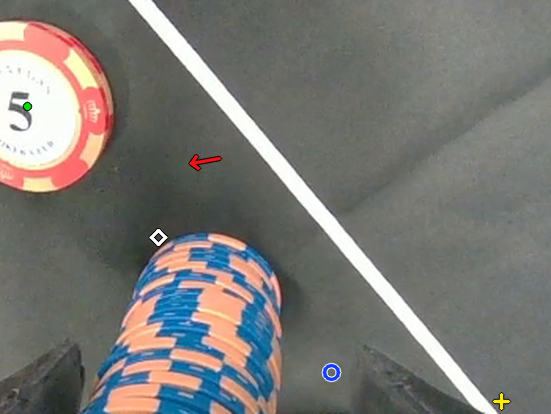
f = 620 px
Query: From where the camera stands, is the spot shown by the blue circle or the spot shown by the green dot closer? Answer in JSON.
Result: {"value": "spot shown by the green dot"}
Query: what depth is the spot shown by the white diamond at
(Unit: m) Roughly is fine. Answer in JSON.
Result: {"value_m": 0.17}
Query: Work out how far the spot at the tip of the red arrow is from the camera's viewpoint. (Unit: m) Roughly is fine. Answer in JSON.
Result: {"value_m": 0.16}
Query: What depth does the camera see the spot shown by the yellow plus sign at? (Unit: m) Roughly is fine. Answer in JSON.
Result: {"value_m": 0.18}
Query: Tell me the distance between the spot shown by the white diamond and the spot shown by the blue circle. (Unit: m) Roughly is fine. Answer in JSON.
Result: {"value_m": 0.07}
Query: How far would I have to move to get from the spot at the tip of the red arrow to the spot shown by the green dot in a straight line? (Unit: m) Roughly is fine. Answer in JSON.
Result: {"value_m": 0.04}
